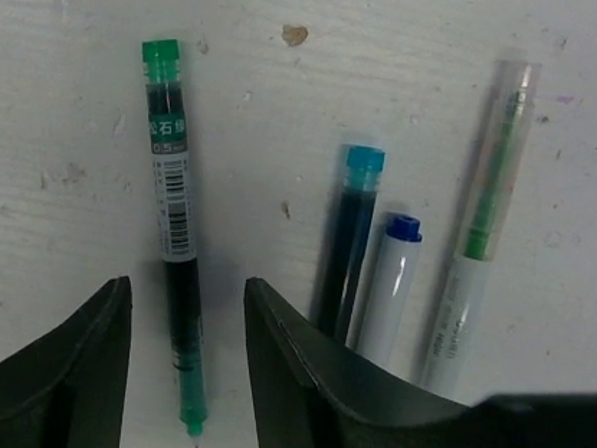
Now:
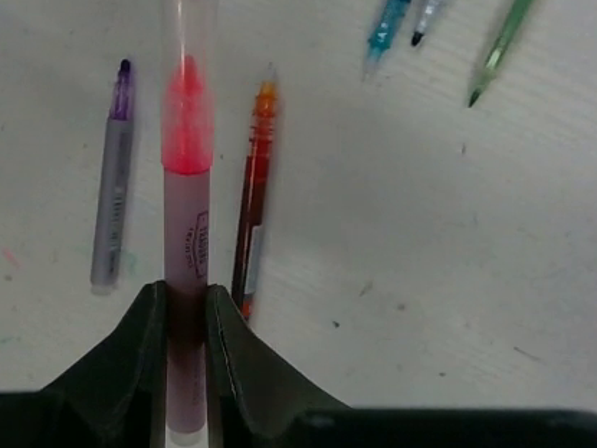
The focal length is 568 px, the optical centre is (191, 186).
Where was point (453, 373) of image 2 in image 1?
out of view
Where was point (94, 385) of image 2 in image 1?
on the gripper
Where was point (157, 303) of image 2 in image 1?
on the gripper
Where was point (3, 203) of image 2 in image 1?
out of view
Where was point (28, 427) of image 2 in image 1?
on the gripper
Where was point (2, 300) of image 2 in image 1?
out of view
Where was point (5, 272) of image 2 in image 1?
out of view
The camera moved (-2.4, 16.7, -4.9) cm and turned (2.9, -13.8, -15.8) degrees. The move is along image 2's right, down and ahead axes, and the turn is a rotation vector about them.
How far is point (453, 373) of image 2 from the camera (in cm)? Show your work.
In image 1: out of view, so can't triangulate
Depth ≈ 22.5 cm
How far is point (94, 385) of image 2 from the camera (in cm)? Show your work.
In image 1: it moves with the camera, so can't triangulate
Depth ≈ 8.6 cm
